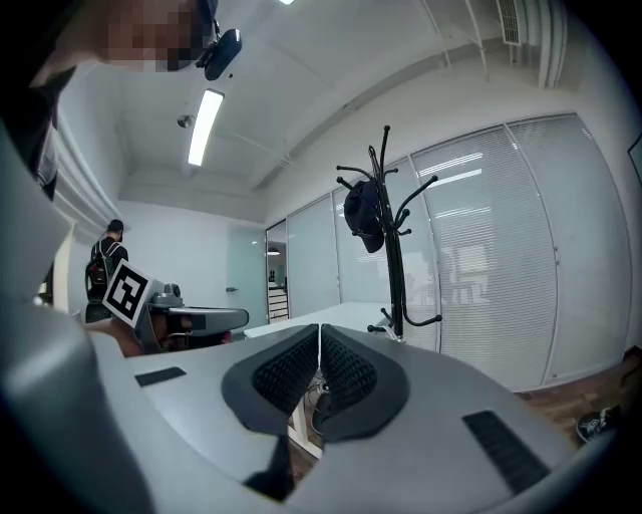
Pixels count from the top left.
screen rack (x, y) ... No screen rack in this image.
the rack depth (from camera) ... 0.47m.
